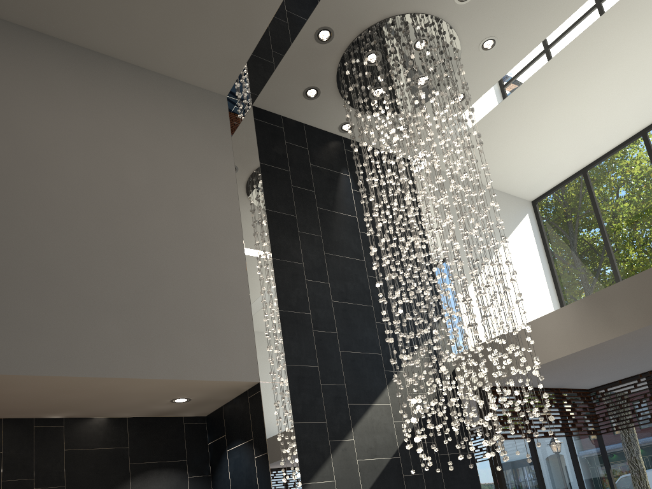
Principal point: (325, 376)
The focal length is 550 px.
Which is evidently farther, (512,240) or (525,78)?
(512,240)

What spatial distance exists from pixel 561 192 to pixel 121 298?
22.5 feet

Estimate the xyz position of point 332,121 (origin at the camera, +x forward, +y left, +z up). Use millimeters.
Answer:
(6365, -70, 2950)

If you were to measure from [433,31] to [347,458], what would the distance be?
13.9ft

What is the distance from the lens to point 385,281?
20.6 ft

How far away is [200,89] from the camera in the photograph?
5.61 metres

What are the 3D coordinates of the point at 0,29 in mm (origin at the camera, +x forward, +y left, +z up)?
(4584, 2719, 2896)

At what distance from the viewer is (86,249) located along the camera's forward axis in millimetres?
4431

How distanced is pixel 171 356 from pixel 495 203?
318cm

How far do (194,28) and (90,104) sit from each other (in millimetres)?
1165

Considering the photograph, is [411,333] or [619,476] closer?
[411,333]

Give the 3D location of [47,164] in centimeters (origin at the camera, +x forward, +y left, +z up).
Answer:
(446, 226, 172)

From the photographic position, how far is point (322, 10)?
4.97 meters

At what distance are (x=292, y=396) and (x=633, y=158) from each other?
5966 mm

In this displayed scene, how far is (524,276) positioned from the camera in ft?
26.1

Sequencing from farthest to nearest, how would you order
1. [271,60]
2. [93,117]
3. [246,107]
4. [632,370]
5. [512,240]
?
[512,240]
[632,370]
[246,107]
[271,60]
[93,117]

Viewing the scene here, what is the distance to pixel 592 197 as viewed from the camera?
790cm

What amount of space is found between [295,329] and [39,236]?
2.31m

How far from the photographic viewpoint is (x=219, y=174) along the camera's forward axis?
17.8 feet

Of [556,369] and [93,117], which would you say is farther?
[556,369]

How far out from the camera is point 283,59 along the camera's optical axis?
17.8 feet

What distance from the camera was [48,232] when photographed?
430cm

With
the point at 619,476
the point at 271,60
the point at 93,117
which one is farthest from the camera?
the point at 619,476
